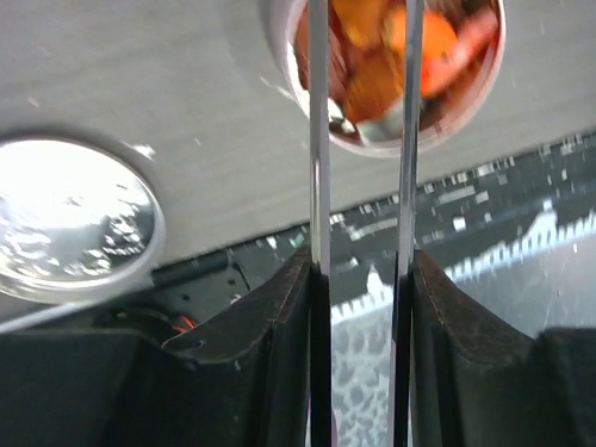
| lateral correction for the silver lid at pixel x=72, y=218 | left |
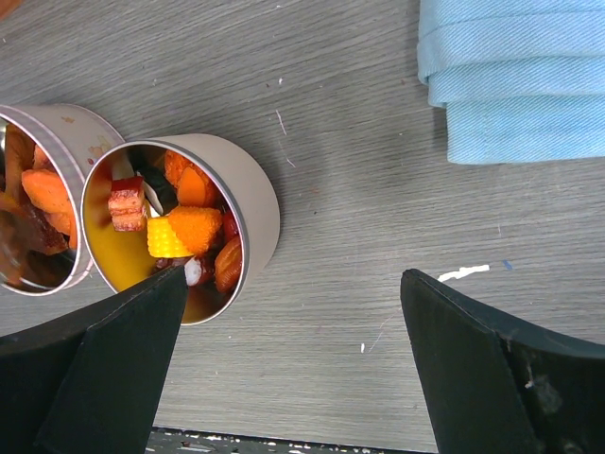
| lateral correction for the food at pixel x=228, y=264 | left |
